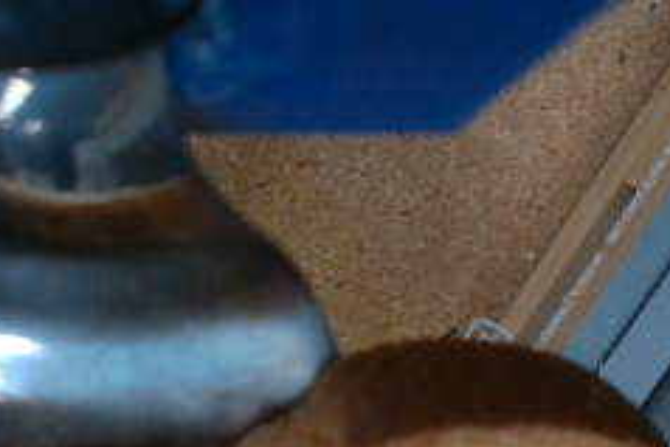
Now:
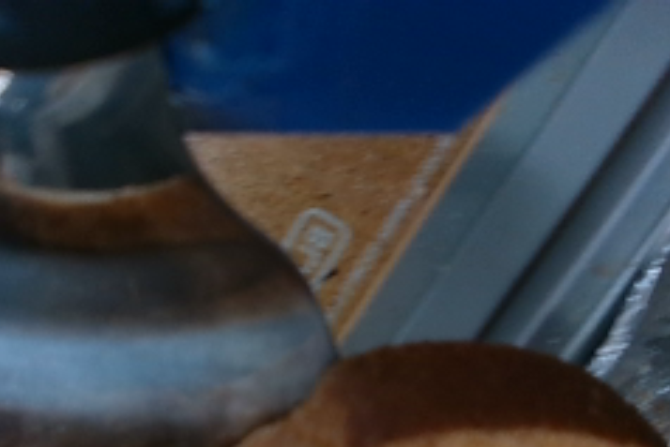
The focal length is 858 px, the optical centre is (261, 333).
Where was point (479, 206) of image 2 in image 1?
[630, 312]
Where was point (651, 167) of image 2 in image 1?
out of view
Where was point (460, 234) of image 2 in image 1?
[613, 336]
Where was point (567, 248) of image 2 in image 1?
out of view
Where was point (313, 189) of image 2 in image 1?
[437, 262]
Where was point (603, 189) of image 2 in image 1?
out of view
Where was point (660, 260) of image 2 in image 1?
out of view
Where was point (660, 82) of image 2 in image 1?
out of view
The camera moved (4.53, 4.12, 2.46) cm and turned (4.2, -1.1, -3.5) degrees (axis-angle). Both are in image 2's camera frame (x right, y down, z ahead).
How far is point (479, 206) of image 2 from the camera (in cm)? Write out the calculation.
Match in image 1: (630, 312)
Lens distortion: small
With the camera's turn undone = (630, 312) rotated by (-4.2, 1.1, 3.5) degrees = (649, 398)
Disparity in y = 398 − 206 = 192 px
Pixels from centre = 398 − 333 = 65 px
Depth = (focal length × move down − pixels from centre × move ahead) ÷ disparity = (858 × 4.12 − 65 × 2.46) ÷ 192 = (3534.96 − 159.9) ÷ 192 = 3375.06 ÷ 192 = 17.6 cm
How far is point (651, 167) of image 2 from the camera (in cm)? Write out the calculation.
Match in image 1: out of view, so can't triangulate
Estimated depth ≈ 16.2 cm
